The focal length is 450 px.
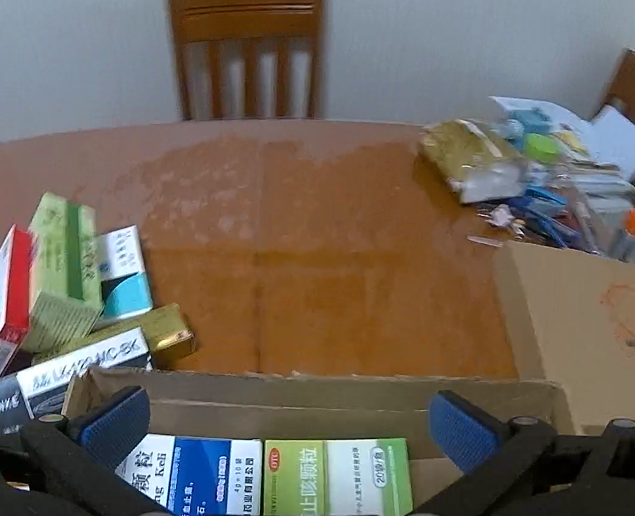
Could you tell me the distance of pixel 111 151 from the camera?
56.3 centimetres

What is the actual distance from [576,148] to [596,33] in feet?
1.030

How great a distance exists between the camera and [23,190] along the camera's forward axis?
494 millimetres

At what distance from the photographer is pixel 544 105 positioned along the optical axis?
100.7 cm

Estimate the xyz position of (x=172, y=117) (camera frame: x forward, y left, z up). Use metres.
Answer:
(1.146, 0.385, 0.383)

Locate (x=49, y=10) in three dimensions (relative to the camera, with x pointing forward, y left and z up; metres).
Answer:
(0.921, 0.692, 0.674)

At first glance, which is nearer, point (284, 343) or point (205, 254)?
point (284, 343)

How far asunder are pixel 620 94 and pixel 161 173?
3.787 feet

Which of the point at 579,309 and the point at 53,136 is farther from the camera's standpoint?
the point at 53,136

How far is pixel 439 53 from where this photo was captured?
37.61 inches

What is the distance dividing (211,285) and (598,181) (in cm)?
92.7

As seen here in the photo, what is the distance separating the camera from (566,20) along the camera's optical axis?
0.858 meters

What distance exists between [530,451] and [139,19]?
3.882 ft

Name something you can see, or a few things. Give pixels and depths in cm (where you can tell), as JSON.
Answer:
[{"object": "green box", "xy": [338, 472]}, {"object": "flat cardboard lid", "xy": [612, 331], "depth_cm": 35.9}, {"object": "gold bag", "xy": [472, 161], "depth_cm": 50.3}, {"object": "blue-and-white box", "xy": [197, 472]}, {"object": "carton", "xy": [307, 387]}, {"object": "table", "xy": [307, 247], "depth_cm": 45.0}]

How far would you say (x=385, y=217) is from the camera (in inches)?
19.46

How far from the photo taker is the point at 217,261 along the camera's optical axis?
1.400 ft

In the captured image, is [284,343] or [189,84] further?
[189,84]

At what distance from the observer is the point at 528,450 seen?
0.074 meters
